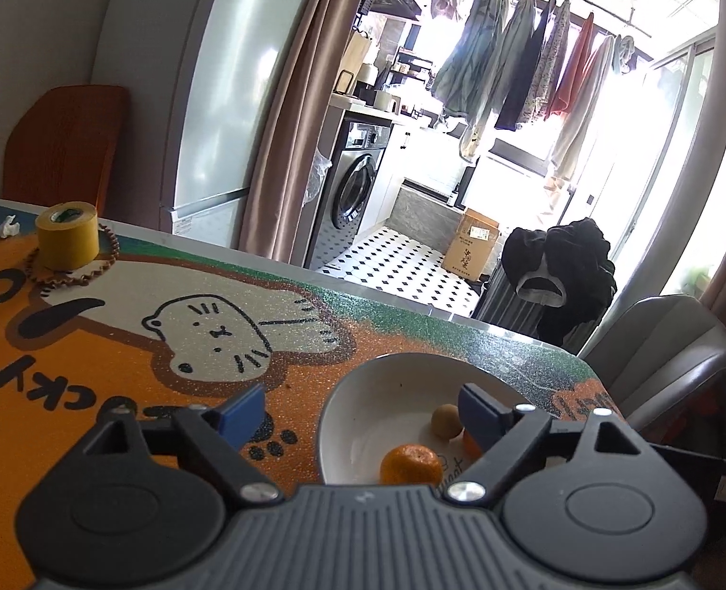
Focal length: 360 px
Compared to the surface at <346, 94>, how much farther from the lens is the surface at <413, 167>? A rough figure will do. Answer in a sentence.
The surface at <413, 167> is farther by 1.13 meters.
So how far away from us is the surface at <240, 121> in this picture? A rough figure will do. Tell me briefly.
Roughly 0.86 meters from the viewpoint.
Tell me if the surface at <366, 296> is beyond 0.74 meters from the camera. (yes/no)
no
How far do you reckon the surface at <366, 296> is from the surface at <125, 232>? A rough figure will do. Tell me briefly.
Straight line: 0.32 meters.
I'd like to know the distance between the surface at <346, 94> and the surface at <413, 167>. A rough figure will do. Answer in a sentence.
I'd say 1.23 meters.
